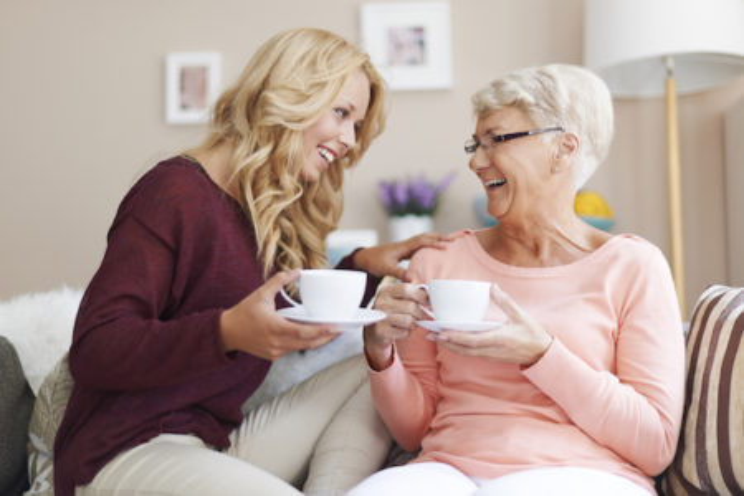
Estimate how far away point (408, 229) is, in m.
2.758
